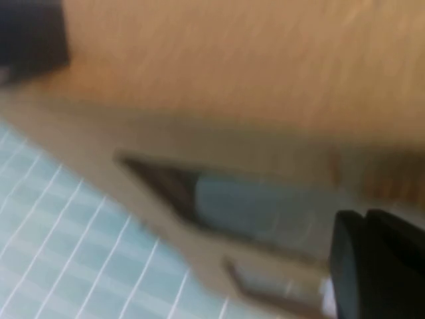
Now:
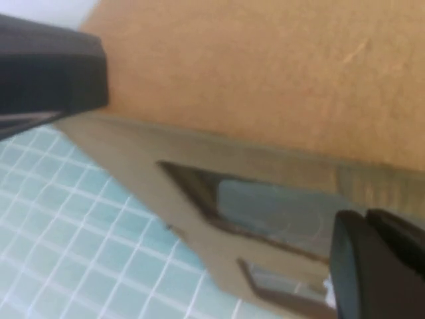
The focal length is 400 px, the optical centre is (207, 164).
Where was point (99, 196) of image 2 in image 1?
[74, 194]
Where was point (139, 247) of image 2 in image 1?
[117, 248]
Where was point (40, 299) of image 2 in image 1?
[11, 305]
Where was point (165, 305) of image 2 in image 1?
[144, 309]
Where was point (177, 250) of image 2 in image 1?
[157, 252]
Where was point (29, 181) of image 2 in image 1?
out of view
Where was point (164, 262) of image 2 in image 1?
[143, 264]
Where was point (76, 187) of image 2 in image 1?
[49, 185]
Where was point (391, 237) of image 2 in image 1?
on the gripper
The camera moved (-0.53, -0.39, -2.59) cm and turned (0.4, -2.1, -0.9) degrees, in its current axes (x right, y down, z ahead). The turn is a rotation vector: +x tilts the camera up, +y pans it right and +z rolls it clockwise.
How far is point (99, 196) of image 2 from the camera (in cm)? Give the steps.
Match in image 1: (74, 194)
Lens distortion: small
Corrected for the turn = (74, 194) rotated by (-0.4, 2.1, 0.9) degrees = (90, 194)
Parallax in x = 90 - 99 = -9 px, too small to triangulate
Depth: about 55.8 cm
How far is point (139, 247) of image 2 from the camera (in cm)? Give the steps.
Match in image 1: (117, 248)
Lens distortion: small
Corrected for the turn = (117, 248) rotated by (-0.4, 2.1, 0.9) degrees = (131, 249)
Parallax in x = 131 - 139 = -8 px, too small to triangulate
Depth: about 48.7 cm
